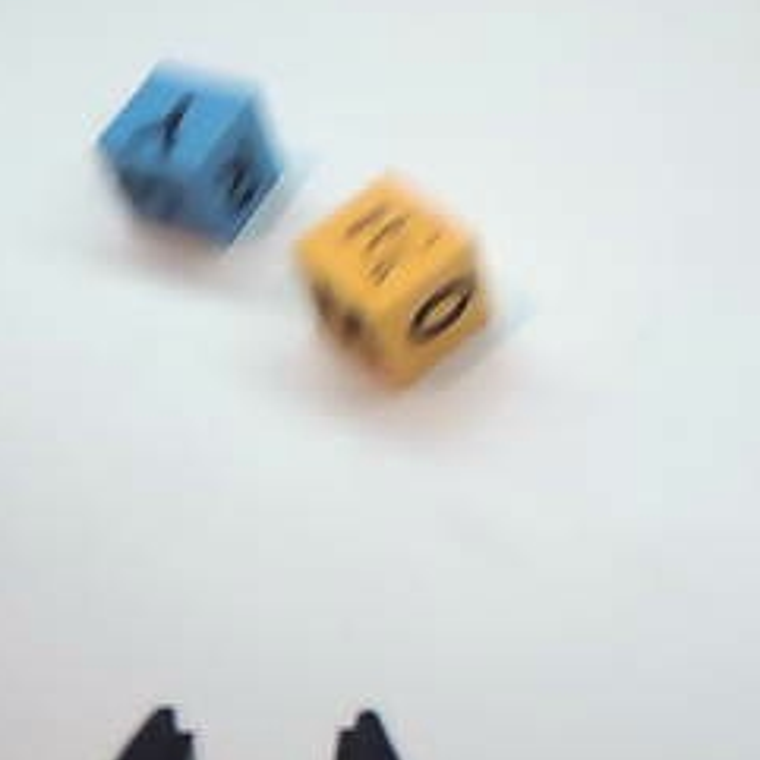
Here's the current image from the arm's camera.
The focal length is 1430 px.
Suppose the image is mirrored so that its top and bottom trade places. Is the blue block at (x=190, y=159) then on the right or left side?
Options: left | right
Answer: left
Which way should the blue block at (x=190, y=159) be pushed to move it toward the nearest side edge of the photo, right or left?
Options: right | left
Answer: left
